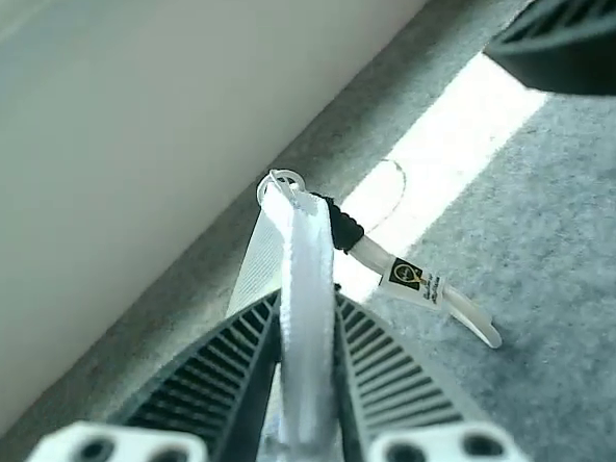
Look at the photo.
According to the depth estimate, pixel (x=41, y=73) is 37.1 centimeters from the camera.
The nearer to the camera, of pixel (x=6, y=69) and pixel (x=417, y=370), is pixel (x=417, y=370).
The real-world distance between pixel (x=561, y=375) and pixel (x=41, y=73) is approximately 40.9 centimeters.
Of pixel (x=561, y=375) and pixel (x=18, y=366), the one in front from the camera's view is pixel (x=561, y=375).
